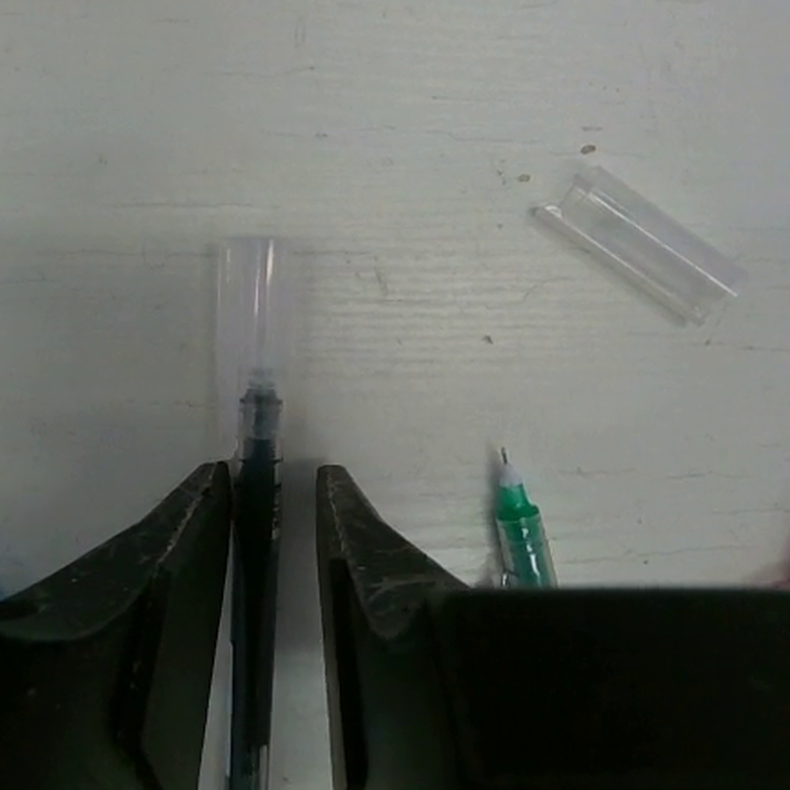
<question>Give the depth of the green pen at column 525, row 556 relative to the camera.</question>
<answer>around 6.0 in</answer>
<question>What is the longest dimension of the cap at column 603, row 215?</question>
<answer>around 1.6 in</answer>
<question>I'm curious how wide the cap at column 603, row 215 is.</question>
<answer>around 0.6 in</answer>
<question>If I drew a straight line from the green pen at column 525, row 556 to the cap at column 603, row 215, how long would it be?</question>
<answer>around 2.9 in</answer>
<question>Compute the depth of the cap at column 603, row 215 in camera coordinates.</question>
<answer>around 6.0 in</answer>
